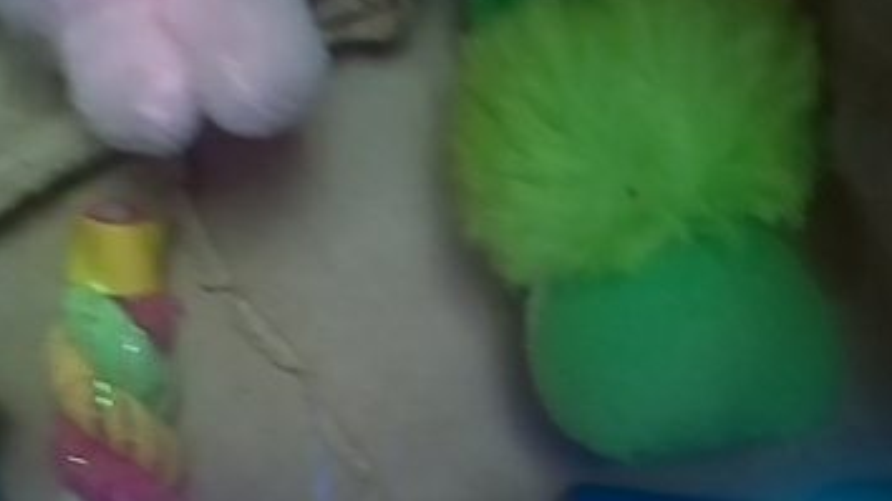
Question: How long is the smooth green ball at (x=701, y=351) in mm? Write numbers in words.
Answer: Thirty-nine millimetres.

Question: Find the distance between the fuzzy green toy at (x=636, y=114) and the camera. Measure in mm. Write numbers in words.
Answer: One hundred one millimetres.

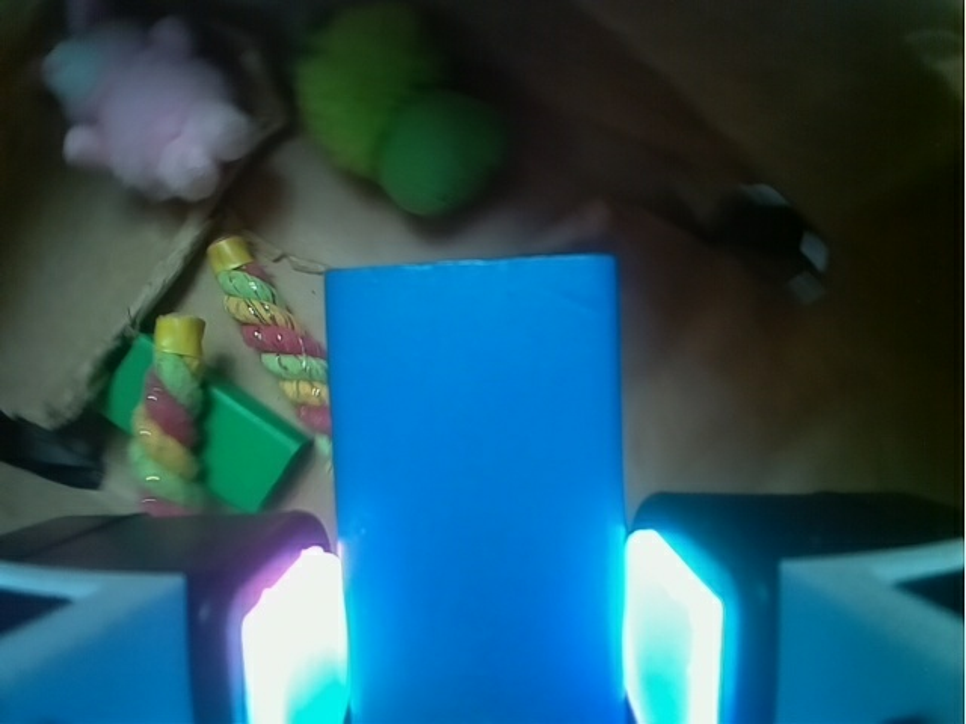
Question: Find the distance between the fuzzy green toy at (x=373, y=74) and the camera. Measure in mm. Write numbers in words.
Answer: One hundred forty-two millimetres.

